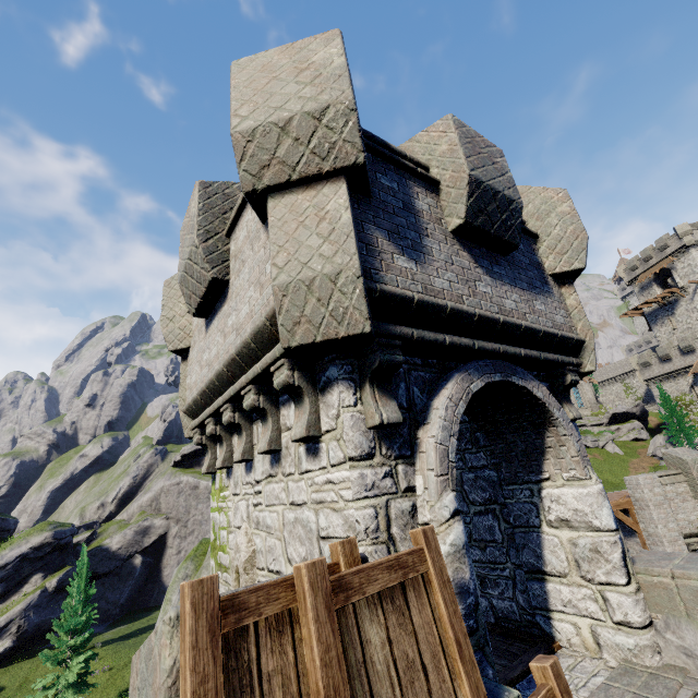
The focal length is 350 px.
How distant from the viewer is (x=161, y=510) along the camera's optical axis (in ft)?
186

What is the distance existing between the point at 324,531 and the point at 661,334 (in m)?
67.1

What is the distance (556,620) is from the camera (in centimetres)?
515

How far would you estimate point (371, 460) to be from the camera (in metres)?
3.36

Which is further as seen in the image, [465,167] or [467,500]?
[467,500]

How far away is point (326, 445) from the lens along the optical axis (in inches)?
138

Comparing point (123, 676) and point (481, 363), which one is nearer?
point (481, 363)

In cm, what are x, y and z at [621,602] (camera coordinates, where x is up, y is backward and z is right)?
(-331, -456, 355)

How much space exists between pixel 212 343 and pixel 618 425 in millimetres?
67213

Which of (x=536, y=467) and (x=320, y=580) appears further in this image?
(x=536, y=467)

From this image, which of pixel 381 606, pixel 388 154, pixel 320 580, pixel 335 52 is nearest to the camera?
pixel 320 580

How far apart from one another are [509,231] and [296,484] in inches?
182

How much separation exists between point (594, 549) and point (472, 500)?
202 centimetres

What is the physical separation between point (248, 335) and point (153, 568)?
221 feet

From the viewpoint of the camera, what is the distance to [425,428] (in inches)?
148

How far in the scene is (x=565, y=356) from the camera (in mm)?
5762

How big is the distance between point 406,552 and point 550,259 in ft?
19.8

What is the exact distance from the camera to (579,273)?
6.42 meters

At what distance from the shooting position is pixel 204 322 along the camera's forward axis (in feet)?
21.2

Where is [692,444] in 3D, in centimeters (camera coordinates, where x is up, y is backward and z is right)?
(-1112, -4066, 3996)

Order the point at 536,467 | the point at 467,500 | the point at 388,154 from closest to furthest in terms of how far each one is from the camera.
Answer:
the point at 388,154
the point at 536,467
the point at 467,500

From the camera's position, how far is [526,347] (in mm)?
5176

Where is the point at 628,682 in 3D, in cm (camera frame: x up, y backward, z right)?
(-387, -405, 325)
